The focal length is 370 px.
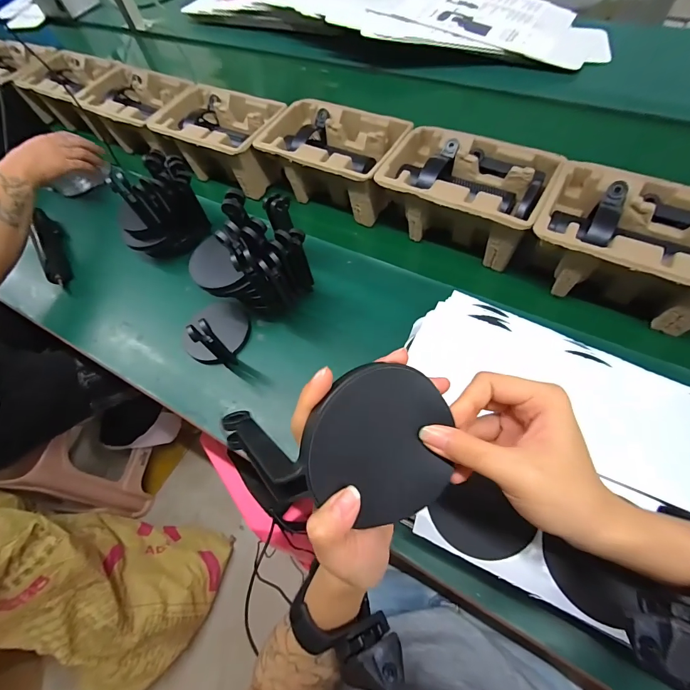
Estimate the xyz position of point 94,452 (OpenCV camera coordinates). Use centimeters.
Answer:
(-82.6, 35.3, 121.4)

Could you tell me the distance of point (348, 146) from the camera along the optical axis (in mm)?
610

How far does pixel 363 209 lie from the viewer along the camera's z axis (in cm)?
59.6

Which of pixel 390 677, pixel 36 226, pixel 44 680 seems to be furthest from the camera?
pixel 44 680

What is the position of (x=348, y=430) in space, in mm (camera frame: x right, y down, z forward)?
(2, 50, 214)

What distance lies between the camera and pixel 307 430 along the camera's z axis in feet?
0.670

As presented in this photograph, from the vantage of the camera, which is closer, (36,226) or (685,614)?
(685,614)

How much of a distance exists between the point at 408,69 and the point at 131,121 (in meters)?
0.666

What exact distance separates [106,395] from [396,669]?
0.786 meters

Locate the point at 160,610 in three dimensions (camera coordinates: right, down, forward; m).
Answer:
(-0.440, 0.631, 0.874)

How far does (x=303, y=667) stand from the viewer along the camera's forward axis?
0.995 feet

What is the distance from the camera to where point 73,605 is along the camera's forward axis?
768 millimetres

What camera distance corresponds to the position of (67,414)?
2.462 feet

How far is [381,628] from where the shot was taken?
286mm

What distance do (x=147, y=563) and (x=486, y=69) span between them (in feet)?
4.877

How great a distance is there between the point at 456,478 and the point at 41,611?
0.949m

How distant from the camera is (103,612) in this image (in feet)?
2.554

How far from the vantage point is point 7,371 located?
73.0cm

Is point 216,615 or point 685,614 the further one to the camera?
point 216,615

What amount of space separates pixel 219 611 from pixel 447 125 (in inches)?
59.68

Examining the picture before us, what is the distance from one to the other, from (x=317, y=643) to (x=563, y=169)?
1.927 ft

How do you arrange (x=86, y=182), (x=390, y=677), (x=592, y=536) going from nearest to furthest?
(x=592, y=536), (x=390, y=677), (x=86, y=182)

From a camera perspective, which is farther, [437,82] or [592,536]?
[437,82]
